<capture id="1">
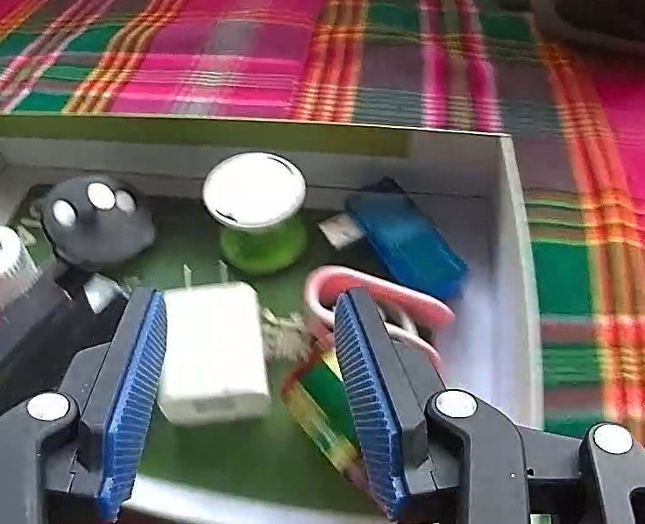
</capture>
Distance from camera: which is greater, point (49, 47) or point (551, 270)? point (49, 47)
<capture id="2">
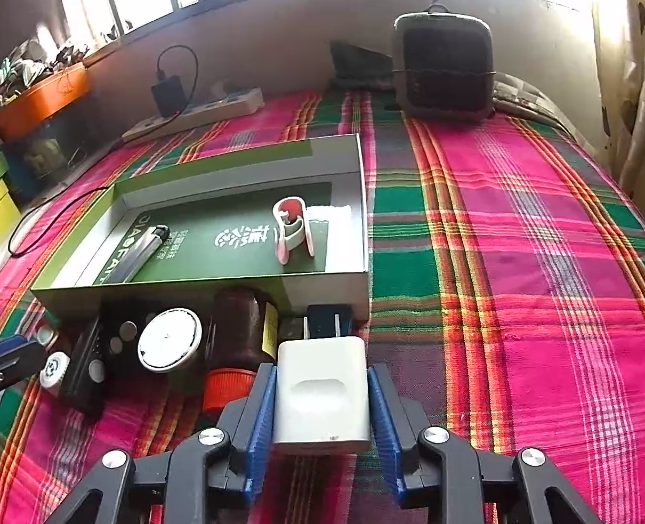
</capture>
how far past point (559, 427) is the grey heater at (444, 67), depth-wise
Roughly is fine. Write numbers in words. twenty centimetres
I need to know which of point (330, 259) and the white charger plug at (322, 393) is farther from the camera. point (330, 259)
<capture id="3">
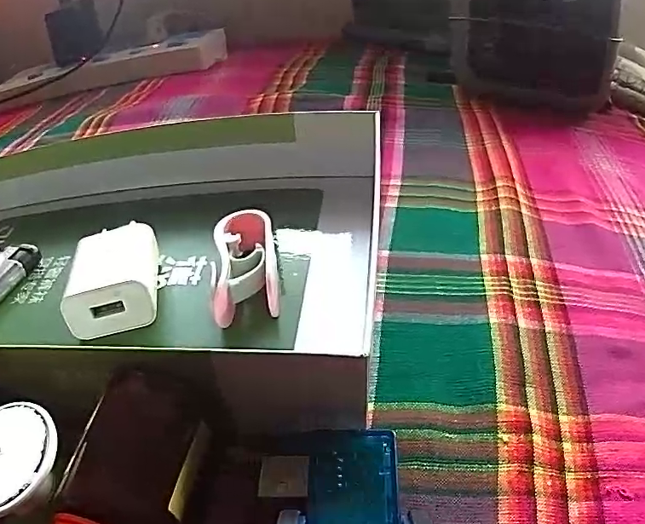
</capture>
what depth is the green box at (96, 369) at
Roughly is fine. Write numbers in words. thirteen centimetres
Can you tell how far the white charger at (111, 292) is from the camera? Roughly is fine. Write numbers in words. seventeen centimetres
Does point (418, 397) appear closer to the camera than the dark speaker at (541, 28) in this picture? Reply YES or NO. YES
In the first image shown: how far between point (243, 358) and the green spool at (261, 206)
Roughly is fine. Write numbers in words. five centimetres
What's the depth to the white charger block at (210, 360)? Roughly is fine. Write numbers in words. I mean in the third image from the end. sixteen centimetres
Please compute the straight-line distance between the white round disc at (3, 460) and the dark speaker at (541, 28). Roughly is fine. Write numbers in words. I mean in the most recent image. thirty-seven centimetres
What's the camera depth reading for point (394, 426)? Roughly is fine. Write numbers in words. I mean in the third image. fourteen centimetres
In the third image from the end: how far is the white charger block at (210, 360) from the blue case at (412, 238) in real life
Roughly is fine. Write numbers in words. eight centimetres
